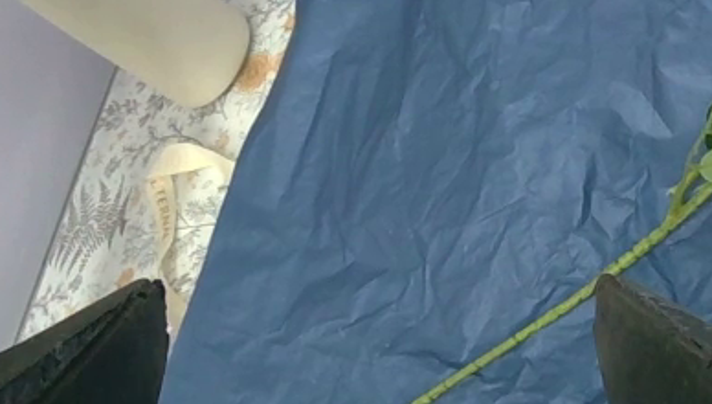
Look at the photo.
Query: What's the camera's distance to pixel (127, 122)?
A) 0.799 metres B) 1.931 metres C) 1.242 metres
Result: A)
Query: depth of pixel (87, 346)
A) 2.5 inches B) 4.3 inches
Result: B)
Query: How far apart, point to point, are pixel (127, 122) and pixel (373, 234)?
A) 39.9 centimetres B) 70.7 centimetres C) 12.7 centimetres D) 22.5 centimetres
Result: A)
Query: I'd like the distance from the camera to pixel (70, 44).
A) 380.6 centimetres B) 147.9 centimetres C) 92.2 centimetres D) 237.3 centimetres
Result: C)
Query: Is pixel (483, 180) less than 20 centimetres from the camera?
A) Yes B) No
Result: B)
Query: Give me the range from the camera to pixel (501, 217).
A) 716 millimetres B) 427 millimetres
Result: B)
